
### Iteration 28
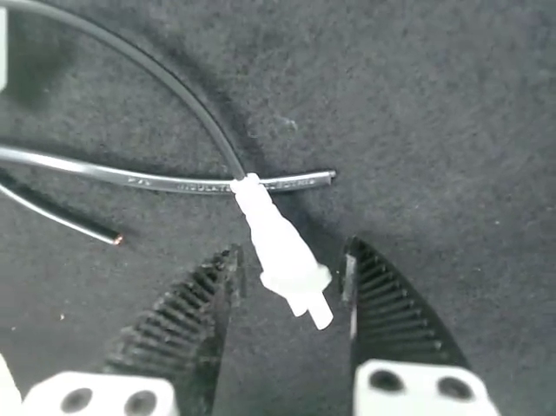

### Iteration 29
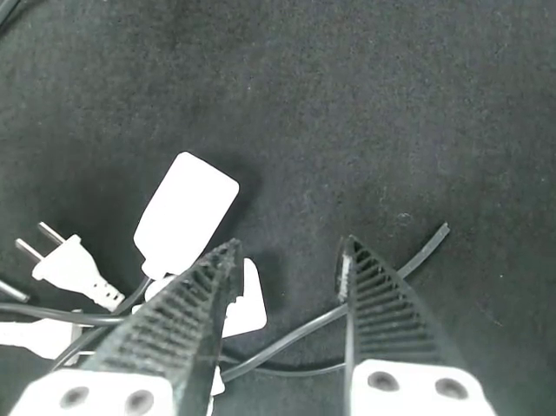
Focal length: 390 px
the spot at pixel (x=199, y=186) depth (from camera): 17.4 cm
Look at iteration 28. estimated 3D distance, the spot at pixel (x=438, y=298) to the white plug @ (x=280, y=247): 6.4 cm
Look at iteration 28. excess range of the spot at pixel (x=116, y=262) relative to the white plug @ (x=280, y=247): 2.2 cm
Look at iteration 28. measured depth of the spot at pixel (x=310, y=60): 10.4 cm
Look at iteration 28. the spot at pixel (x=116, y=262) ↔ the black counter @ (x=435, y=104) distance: 11.4 cm
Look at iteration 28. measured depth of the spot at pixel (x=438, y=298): 13.9 cm
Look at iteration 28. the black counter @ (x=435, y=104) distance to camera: 10.8 cm
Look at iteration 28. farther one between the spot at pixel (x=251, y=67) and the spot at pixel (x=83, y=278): The spot at pixel (x=83, y=278)
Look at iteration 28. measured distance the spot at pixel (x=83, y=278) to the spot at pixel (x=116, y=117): 6.5 cm
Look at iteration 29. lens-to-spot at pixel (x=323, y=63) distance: 19.5 cm
